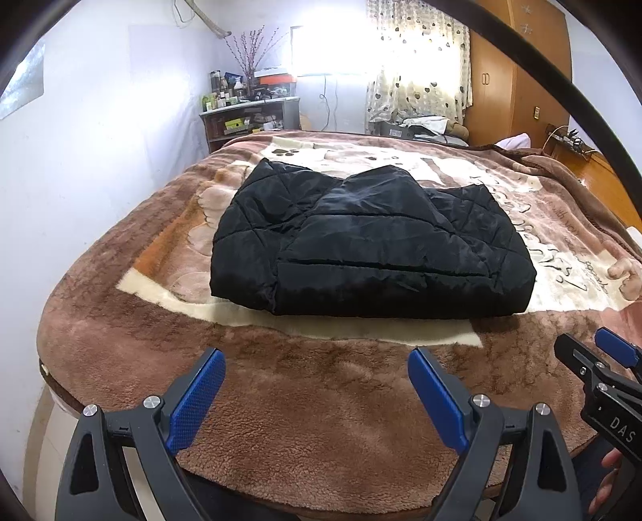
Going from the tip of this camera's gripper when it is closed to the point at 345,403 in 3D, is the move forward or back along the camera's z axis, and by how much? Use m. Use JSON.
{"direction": "forward", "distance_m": 0.094}

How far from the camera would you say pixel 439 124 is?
1.475 meters

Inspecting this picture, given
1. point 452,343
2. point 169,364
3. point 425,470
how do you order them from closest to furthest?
1. point 425,470
2. point 169,364
3. point 452,343

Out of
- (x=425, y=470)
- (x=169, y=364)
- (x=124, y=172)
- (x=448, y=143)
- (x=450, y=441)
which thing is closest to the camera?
(x=450, y=441)

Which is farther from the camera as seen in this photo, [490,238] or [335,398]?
[490,238]

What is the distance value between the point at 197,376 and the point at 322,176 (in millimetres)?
336

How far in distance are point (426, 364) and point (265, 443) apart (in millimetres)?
171

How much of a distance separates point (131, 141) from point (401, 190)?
58.67 inches

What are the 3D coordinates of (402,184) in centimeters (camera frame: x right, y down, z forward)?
(11.1, -12.6, 29.7)

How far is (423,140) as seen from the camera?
4.916 ft

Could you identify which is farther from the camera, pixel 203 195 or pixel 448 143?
pixel 448 143

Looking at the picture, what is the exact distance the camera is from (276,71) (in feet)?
4.747

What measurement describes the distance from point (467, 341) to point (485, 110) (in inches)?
73.60

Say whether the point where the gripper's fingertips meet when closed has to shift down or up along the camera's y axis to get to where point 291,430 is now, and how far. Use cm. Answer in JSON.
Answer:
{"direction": "down", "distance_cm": 10.5}

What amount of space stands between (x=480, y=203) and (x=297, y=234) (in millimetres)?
303

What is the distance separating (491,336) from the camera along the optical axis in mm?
277

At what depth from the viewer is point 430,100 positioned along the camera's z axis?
5.002 ft

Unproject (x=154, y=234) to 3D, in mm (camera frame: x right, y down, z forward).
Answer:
(-322, -89, 404)

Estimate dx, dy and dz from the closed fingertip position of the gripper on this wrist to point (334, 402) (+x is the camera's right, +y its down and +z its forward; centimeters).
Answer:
(1.6, 8.8, 9.4)

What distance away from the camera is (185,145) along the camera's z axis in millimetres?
1422

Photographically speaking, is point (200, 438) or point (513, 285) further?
point (513, 285)

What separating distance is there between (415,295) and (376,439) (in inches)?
6.08

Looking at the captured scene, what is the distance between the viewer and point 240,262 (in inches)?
10.48

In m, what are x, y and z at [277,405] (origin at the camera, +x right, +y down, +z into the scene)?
(-0.039, 0.123, 0.217)

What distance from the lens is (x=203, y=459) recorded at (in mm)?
160

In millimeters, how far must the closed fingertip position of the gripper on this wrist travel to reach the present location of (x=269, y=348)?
157

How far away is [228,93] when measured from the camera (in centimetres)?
156.4
